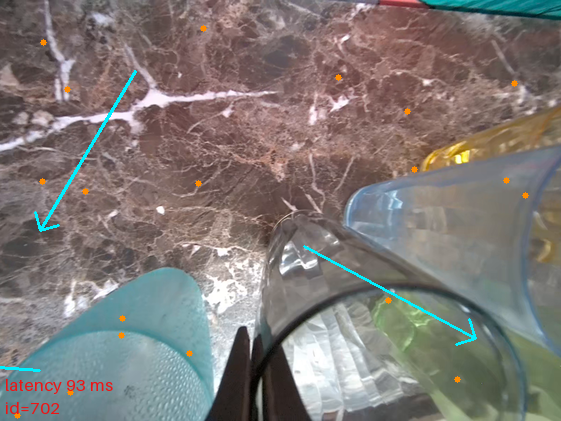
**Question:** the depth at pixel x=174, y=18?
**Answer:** 179 mm

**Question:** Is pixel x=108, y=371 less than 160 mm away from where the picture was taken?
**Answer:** Yes

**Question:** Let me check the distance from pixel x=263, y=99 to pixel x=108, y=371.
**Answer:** 195 mm

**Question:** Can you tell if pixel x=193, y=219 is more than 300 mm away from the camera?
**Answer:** No

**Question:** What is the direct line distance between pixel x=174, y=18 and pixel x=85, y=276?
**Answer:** 206 mm

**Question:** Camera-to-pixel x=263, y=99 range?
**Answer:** 202 mm

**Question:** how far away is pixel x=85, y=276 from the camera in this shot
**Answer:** 172 mm

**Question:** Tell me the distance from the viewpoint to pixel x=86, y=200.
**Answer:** 169 mm

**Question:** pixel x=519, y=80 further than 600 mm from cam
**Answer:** No

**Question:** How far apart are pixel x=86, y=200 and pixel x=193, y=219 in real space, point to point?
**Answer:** 82 mm

